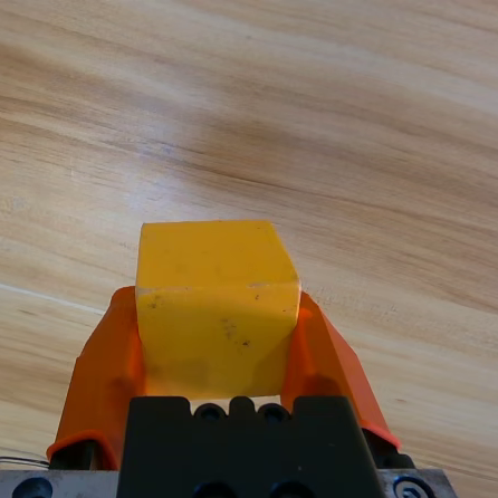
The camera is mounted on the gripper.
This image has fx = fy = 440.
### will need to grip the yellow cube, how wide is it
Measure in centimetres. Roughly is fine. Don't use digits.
Four centimetres.

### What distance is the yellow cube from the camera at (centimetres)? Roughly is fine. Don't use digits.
Twelve centimetres.

